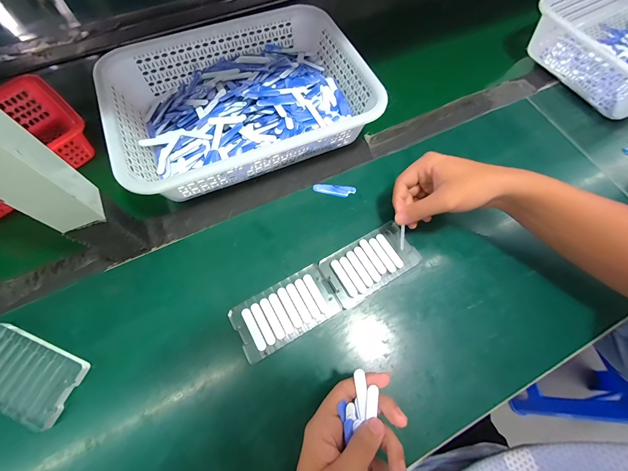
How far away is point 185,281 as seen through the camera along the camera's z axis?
0.35 m

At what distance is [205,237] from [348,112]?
292 millimetres

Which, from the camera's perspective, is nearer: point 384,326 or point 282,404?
point 282,404

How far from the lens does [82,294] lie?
0.35 meters

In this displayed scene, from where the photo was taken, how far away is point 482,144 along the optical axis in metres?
0.49

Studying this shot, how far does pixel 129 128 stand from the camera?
391 mm

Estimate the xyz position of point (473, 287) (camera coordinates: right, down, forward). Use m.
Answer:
(0.207, 0.067, 0.360)

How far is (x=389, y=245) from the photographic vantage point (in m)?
0.37

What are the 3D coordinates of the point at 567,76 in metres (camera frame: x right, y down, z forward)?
(0.456, -0.286, 0.501)

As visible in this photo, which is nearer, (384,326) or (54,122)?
(384,326)

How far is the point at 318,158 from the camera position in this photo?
42.7 centimetres

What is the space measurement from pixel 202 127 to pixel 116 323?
29.3 centimetres

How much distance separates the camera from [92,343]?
326 millimetres

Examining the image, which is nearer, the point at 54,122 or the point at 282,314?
the point at 282,314

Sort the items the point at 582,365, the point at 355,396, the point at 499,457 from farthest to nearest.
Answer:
the point at 582,365 → the point at 499,457 → the point at 355,396

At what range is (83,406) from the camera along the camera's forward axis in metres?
0.30

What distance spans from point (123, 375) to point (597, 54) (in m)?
0.80

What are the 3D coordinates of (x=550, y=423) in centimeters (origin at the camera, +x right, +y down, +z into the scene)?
(79.4, 63.3, 93.3)

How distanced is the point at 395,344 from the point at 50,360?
1.267 ft

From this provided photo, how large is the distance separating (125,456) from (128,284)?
0.596 feet

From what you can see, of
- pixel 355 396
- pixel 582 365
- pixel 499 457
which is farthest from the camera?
pixel 582 365

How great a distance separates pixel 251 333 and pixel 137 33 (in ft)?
2.02

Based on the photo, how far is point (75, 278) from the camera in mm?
352
